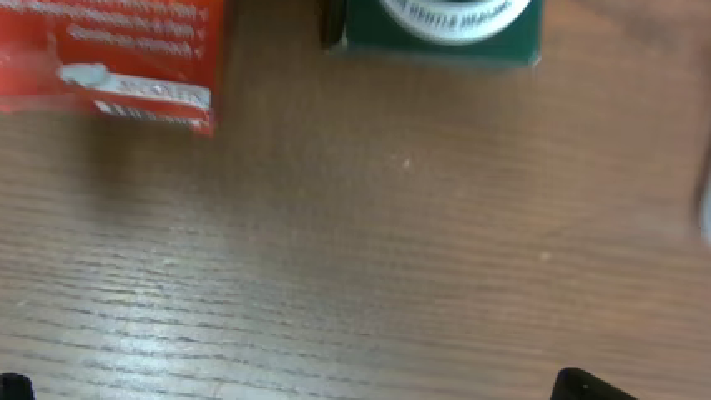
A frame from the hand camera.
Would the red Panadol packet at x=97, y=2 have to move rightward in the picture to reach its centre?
yes
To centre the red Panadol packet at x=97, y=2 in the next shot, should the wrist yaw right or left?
left
